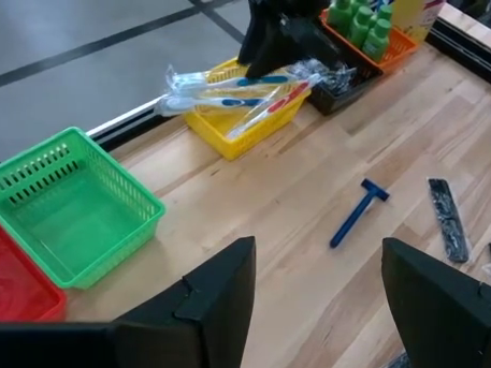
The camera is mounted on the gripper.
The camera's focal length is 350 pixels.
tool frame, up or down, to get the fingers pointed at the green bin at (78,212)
down
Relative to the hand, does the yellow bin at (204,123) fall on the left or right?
left
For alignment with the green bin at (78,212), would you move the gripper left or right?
left
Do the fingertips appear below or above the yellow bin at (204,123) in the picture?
below
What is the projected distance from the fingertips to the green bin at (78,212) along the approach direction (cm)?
25.7 centimetres
